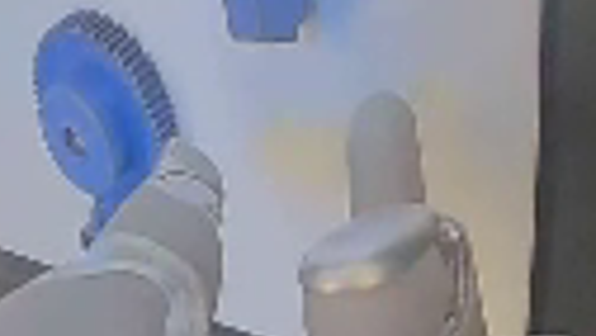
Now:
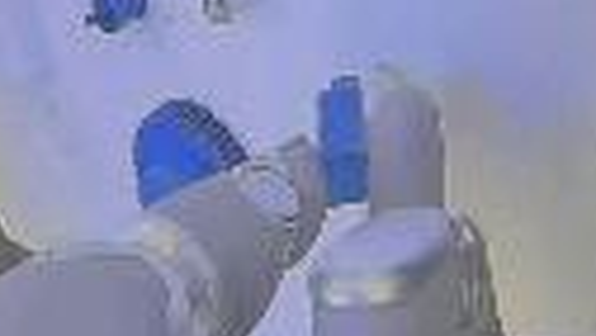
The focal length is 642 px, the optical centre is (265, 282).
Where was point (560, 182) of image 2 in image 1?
[477, 16]
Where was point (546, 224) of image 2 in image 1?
[465, 67]
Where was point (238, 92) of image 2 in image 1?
out of view
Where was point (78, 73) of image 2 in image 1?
out of view
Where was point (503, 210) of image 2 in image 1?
[419, 60]
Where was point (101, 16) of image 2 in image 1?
out of view
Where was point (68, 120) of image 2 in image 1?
out of view
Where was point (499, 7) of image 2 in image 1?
out of view
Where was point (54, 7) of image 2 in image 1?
out of view
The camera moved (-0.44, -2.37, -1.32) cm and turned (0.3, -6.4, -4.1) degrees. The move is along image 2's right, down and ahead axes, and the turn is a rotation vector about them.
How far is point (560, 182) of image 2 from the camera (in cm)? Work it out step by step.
Match in image 1: (477, 16)
Lens distortion: too large to triangulate
Depth by eye ~ 14.0 cm
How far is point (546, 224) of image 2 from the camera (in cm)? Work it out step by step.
Match in image 1: (465, 67)
Lens distortion: too large to triangulate
Depth by eye ~ 14.8 cm
